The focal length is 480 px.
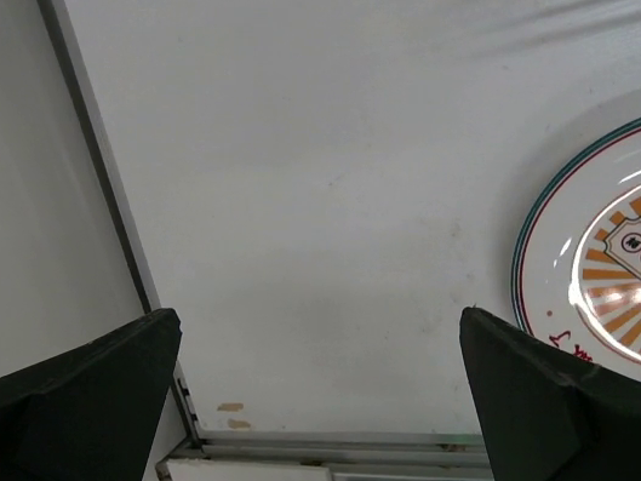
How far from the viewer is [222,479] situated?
468 millimetres

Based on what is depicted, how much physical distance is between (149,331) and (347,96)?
0.822ft

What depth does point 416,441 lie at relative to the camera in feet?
1.227

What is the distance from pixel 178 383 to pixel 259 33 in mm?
342

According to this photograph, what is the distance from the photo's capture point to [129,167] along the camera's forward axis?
0.430m

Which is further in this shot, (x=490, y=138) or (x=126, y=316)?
(x=126, y=316)

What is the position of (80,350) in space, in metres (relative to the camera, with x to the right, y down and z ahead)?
(-0.054, 0.025, 0.106)

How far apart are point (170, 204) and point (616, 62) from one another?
13.50 inches

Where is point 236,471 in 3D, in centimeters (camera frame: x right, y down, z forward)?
(-8.3, 22.9, 45.7)

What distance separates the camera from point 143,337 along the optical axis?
0.412 ft

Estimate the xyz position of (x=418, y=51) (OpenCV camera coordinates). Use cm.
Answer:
(6.4, -12.2, 31.1)

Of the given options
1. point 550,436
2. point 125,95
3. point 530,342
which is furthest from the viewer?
point 125,95

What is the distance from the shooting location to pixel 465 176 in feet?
1.035

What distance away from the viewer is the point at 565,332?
300 mm

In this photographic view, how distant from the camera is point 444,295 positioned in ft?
1.111

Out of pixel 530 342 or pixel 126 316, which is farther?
pixel 126 316

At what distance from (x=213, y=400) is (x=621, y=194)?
1.241ft

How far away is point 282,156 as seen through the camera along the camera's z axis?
36.6 cm

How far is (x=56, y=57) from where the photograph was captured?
1.606 feet

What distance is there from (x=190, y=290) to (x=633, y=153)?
354 millimetres

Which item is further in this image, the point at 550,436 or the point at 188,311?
the point at 188,311

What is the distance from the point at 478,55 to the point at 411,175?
0.085m

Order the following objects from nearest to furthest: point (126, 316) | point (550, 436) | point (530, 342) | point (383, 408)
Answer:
1. point (550, 436)
2. point (530, 342)
3. point (383, 408)
4. point (126, 316)
